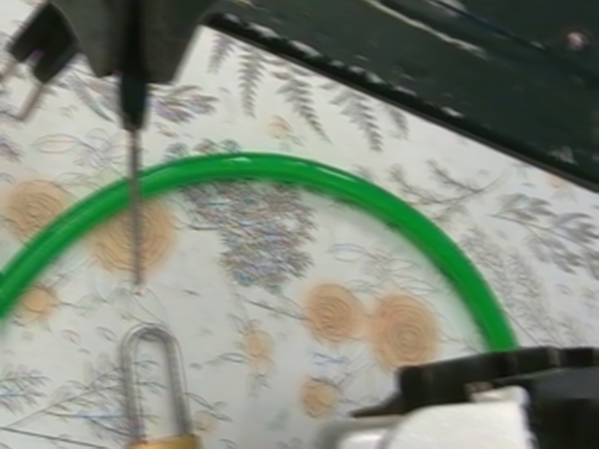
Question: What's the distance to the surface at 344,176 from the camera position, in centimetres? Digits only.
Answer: 38.5

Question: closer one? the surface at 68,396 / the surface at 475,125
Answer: surface at 68,396

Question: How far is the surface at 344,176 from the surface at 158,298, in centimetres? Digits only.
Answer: 10.9

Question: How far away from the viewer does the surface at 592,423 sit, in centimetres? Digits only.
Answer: 24.5

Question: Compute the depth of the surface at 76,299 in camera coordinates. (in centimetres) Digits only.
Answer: 31.9

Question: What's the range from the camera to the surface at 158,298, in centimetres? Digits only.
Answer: 33.9

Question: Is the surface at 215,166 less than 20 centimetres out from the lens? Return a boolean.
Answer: False

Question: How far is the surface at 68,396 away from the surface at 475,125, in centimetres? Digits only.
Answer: 26.3

